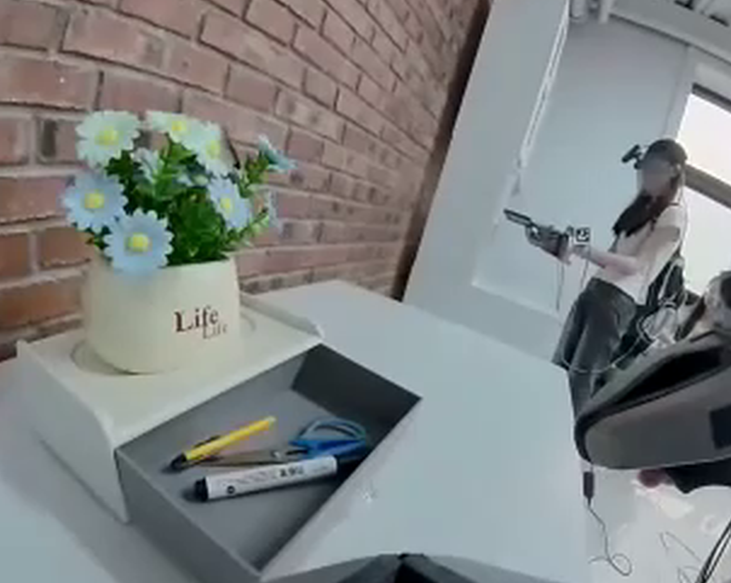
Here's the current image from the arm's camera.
Q1. What's the camera's distance to the surface at (606, 206)? No need to be exact.
A1. about 220 cm

Q2. Tell me how far into the scene the surface at (516, 129) sits, measured from the camera. No need to be exact.
A2. about 124 cm

Q3. Where along the depth axis is the surface at (131, 83), counting from the camera? No need to be exact.
A3. about 39 cm

Q4. Identify the one closer to the camera: the surface at (85, 245) or the surface at (439, 66).
A4. the surface at (85, 245)

